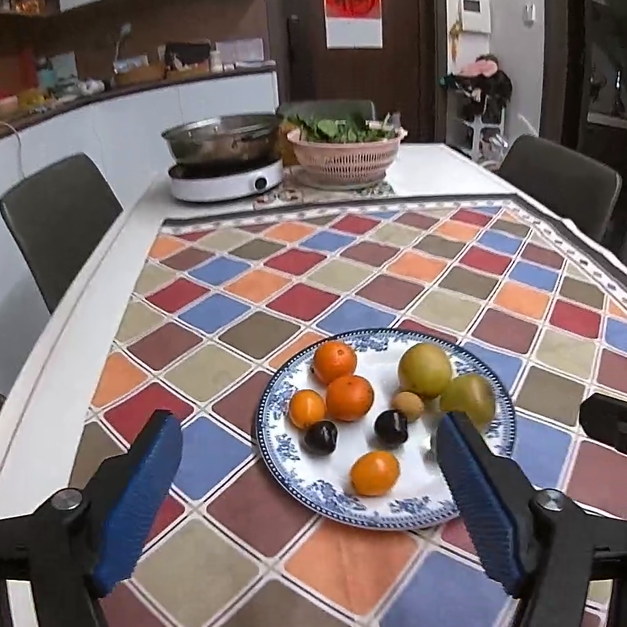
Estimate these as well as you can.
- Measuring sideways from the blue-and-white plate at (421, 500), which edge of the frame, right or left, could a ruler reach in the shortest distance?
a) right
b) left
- a)
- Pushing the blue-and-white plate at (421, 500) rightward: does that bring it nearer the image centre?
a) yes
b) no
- b)
